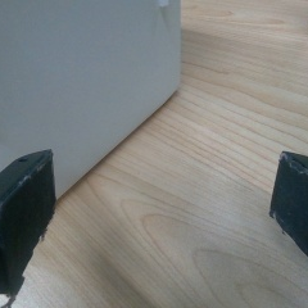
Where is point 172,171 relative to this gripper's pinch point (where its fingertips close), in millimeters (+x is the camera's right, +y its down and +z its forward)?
(9, 3, 43)

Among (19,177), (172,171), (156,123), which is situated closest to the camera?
(19,177)

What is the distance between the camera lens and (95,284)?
0.390ft

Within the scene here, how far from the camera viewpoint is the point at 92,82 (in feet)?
0.42

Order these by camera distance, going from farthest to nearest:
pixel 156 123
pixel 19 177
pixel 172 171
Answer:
pixel 156 123 → pixel 172 171 → pixel 19 177

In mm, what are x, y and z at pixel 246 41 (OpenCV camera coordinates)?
(78, -95, 241)

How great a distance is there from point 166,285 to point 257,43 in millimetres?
206

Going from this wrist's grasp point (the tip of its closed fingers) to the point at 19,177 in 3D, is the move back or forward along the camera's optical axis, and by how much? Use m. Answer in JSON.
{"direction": "back", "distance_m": 0.041}

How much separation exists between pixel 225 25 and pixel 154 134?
155 millimetres

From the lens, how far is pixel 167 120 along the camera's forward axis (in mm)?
185

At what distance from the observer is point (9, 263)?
0.07 metres

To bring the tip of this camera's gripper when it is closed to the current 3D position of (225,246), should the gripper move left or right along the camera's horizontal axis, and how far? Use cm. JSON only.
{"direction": "right", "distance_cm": 3.0}

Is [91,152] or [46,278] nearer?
[46,278]

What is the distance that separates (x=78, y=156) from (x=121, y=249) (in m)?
0.05

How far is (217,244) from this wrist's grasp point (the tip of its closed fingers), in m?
0.04

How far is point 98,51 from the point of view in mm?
121

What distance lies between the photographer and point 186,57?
0.769 feet

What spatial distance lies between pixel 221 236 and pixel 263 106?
97 millimetres

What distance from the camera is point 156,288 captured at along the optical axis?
0.12 metres

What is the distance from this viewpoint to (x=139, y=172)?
157mm

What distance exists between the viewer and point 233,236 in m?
0.13

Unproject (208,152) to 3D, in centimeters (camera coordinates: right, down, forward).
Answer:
(3.1, -0.1, 16.3)

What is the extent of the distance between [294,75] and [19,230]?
0.666 ft

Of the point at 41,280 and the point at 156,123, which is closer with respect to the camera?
the point at 41,280

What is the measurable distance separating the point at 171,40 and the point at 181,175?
0.251 ft

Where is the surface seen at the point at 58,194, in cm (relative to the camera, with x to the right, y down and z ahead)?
(-5.0, 2.1, 14.3)

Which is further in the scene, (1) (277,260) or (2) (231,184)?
(2) (231,184)
